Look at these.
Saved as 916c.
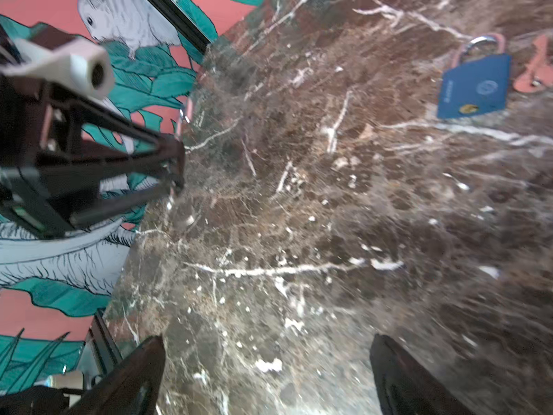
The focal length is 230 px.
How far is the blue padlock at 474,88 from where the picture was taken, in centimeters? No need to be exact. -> ~17 cm
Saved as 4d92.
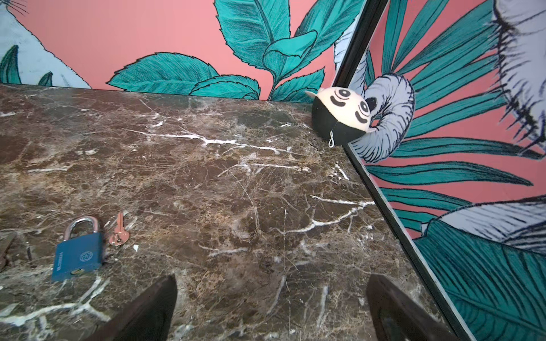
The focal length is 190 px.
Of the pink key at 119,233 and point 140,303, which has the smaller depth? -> point 140,303
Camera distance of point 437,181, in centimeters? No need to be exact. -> ~31 cm
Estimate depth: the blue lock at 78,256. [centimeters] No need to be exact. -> ~20 cm
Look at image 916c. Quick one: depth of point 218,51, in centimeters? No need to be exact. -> ~59 cm
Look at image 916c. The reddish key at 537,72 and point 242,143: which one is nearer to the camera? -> the reddish key at 537,72
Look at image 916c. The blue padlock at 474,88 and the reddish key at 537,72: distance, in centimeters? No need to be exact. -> ~3 cm
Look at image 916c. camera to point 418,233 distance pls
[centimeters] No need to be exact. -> ~17 cm
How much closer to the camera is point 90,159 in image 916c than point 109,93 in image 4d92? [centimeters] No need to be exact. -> 25 cm
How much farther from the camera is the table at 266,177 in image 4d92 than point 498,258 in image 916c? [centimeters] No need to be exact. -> 18 cm
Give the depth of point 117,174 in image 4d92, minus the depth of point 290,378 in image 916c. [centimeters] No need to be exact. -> 8 cm
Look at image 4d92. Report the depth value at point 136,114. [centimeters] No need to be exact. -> ~36 cm
